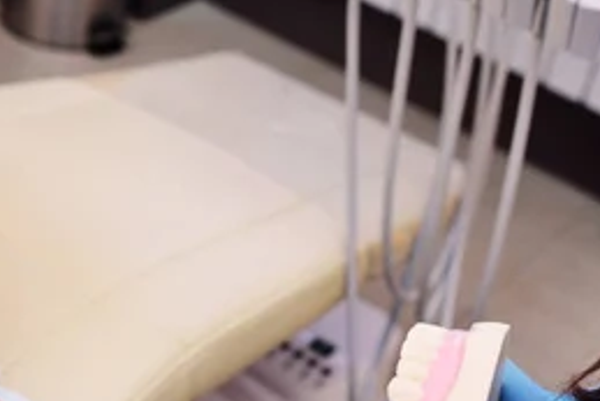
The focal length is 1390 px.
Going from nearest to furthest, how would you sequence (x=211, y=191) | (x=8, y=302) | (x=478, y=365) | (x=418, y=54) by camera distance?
(x=478, y=365) → (x=8, y=302) → (x=211, y=191) → (x=418, y=54)

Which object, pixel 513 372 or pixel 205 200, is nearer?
pixel 513 372

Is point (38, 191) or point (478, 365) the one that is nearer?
point (478, 365)

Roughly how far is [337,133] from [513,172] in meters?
0.46

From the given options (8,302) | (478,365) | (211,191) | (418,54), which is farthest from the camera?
(418,54)

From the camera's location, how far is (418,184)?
196 centimetres

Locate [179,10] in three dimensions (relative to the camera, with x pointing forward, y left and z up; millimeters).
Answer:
(3067, 269, 424)

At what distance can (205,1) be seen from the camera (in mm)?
3114

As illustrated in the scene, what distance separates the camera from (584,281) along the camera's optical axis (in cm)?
244

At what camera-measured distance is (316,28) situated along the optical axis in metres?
2.96

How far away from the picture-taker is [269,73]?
2.20m

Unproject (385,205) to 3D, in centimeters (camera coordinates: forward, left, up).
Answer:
(179, -11, -1)

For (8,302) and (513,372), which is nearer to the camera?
(513,372)

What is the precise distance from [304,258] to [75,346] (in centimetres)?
37

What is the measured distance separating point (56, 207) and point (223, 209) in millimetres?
217

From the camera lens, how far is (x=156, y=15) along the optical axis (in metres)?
3.02

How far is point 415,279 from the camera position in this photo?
1.88 m

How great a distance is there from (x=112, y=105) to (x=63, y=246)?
0.37 meters

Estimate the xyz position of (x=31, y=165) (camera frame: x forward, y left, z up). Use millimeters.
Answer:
(1756, 344, 44)

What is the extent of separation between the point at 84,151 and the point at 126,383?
1.51ft

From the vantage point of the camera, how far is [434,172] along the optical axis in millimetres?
1871

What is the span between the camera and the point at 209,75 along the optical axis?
7.01ft

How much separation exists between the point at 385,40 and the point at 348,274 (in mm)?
1186
